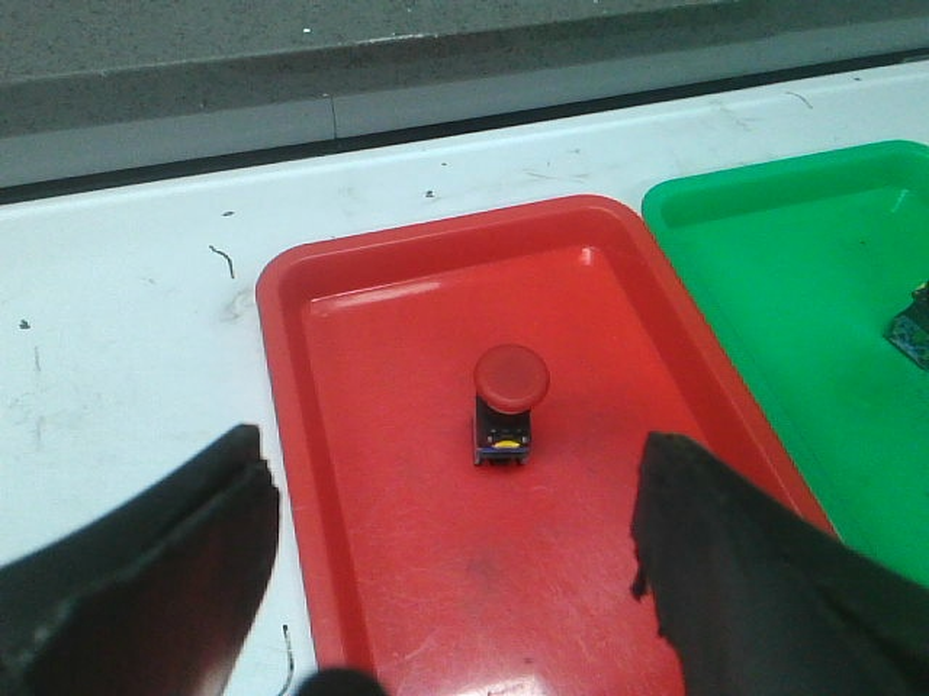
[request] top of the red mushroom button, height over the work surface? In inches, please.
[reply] Roughly 3.0 inches
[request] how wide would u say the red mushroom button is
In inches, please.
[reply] Roughly 1.5 inches
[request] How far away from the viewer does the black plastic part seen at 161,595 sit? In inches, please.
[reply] Roughly 3.0 inches
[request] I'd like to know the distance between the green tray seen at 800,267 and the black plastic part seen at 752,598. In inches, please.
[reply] Roughly 18.9 inches
